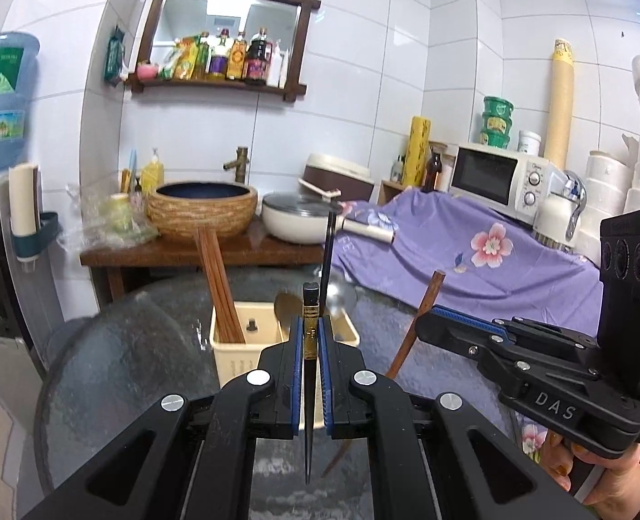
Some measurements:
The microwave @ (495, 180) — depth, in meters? 0.894 m
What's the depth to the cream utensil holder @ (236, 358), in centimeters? 23.5 cm
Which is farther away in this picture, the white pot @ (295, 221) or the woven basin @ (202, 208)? The white pot
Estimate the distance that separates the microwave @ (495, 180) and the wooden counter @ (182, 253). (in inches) 44.0 in
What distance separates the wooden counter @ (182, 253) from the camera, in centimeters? 72.9 cm
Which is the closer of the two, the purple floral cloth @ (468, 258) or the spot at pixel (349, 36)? The purple floral cloth @ (468, 258)
